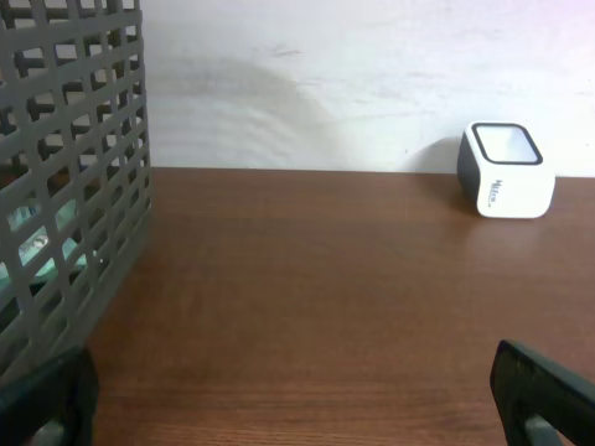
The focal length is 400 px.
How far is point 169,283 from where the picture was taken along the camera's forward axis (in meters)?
0.394

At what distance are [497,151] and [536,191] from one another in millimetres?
67

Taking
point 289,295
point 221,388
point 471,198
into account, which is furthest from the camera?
point 471,198

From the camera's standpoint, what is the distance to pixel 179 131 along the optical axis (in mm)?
621

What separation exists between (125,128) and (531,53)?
525mm

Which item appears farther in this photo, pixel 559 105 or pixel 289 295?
pixel 559 105

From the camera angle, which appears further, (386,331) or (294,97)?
(294,97)

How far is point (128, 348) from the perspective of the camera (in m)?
0.322

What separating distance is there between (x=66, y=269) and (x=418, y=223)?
15.06 inches

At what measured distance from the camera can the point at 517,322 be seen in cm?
35.1

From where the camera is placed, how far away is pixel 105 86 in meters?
0.286

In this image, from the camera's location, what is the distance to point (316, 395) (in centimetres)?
28.8

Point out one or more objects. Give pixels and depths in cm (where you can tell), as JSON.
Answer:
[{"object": "scanner", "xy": [506, 172], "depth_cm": 48.3}, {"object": "basket wall", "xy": [24, 212]}]

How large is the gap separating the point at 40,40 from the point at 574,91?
2.089 feet

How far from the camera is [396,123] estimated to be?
0.596 m

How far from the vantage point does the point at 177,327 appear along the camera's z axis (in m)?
0.343

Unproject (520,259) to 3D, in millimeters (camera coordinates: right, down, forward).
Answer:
(241, 40, 434)

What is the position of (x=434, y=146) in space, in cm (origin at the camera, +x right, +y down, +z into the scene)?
(20.8, -11.6, 61.0)
